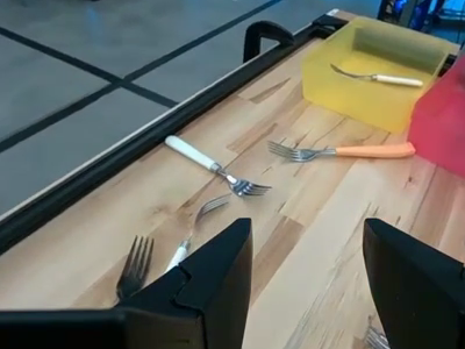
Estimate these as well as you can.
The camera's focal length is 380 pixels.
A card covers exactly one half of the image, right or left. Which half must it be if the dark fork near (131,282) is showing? right
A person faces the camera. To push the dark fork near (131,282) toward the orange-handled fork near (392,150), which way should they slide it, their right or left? left
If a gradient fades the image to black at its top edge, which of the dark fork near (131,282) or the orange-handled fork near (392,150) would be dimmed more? the orange-handled fork
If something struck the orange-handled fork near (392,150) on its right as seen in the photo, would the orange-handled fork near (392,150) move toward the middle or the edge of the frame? the middle
